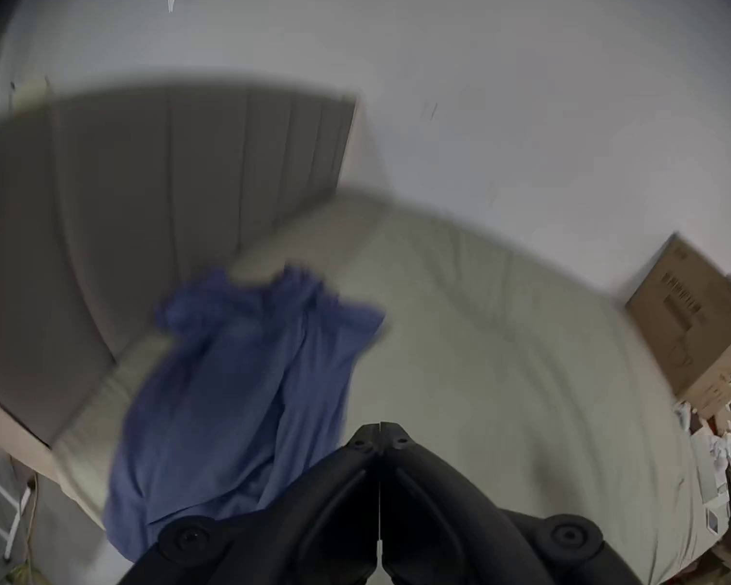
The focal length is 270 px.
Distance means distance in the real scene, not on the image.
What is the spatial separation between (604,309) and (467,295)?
0.799 meters

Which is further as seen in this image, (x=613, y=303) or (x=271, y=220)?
(x=613, y=303)

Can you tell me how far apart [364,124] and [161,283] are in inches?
35.47

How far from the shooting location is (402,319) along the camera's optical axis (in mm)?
460

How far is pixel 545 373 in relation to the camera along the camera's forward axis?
0.446 metres

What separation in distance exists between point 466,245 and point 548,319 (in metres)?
0.334

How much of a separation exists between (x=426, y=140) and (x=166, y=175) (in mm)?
896

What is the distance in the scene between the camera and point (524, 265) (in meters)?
0.850

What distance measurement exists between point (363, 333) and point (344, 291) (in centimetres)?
11.4

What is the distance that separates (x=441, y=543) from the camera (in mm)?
49

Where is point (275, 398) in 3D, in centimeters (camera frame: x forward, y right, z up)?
(28.3, -10.2, -11.7)

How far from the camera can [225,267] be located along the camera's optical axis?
451 millimetres

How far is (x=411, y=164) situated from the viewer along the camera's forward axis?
0.981m

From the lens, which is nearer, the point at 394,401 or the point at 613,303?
the point at 394,401

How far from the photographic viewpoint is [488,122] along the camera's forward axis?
817 mm

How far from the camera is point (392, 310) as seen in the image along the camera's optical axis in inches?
18.51

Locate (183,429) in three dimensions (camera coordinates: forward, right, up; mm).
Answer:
(206, -177, -127)

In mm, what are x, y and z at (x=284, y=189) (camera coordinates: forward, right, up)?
(654, -207, 262)

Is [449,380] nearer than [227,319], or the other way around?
[227,319]

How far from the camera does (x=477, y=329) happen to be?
495 mm

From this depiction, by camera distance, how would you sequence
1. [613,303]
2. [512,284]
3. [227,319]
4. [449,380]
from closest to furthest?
1. [227,319]
2. [449,380]
3. [512,284]
4. [613,303]

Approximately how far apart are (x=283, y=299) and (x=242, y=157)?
0.292 meters

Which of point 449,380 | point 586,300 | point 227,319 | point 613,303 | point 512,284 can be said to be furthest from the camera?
point 613,303
